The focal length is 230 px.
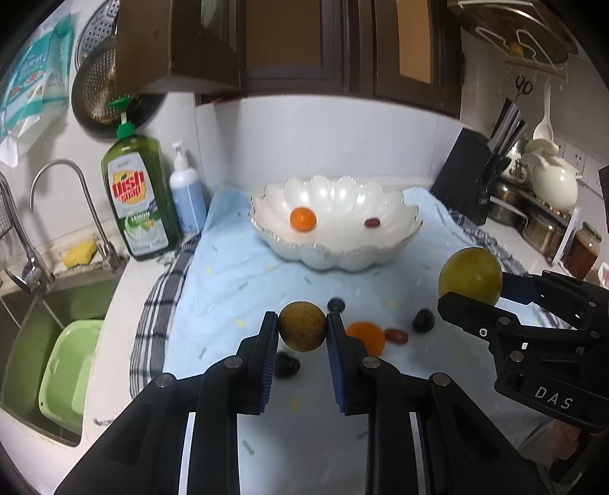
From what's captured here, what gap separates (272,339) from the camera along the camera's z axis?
0.098 m

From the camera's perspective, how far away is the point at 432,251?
38.0cm

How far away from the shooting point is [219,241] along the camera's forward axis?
40.9cm

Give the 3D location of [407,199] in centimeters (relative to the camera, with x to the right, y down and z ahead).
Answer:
(26.2, -14.7, 52.7)

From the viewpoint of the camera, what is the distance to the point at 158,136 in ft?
1.146

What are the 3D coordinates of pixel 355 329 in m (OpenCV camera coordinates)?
(0.054, 0.071, 0.224)

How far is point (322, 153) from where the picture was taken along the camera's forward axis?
0.476 meters

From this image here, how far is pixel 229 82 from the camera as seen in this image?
26.8 cm

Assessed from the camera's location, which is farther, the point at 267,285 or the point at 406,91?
the point at 406,91

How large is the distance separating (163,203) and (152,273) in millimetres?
122

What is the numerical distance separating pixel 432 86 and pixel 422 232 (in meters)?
0.482

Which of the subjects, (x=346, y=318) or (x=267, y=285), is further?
(x=267, y=285)

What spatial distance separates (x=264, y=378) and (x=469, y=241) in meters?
0.505

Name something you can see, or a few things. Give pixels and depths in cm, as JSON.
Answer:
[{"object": "tabletop cloth", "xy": [228, 289], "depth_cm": 30.8}]

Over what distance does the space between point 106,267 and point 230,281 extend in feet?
0.924

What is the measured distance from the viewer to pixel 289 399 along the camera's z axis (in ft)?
0.632

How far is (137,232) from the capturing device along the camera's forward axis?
1.104 ft

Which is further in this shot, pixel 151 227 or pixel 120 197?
pixel 151 227
